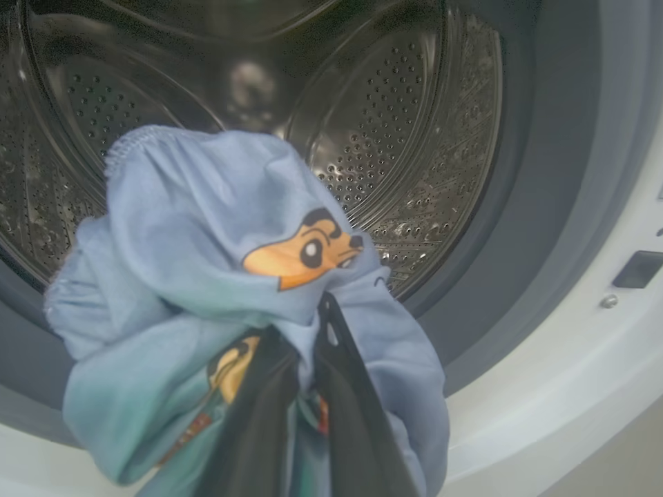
The segment joining the small black latch socket at (639, 269) and the point at (571, 214) has a length of 0.060 m.
Between the point at (5, 262) and the perforated steel drum at (412, 139), the one that comes first in depth is the point at (5, 262).
distance from the perforated steel drum at (412, 139) to the point at (49, 469) is roughly 0.517 m
Judging by eye, the small black latch socket at (639, 269) is 0.166 m from the camera.
In this photo, of the point at (49, 469) and the point at (494, 457), the one closer to the camera is the point at (49, 469).
The estimated depth of the point at (571, 214) from the camera is 0.145 m.
The point at (642, 59) sits 0.113 m from the camera.
distance from the point at (642, 59) to the point at (494, 457) is roughly 0.242 m
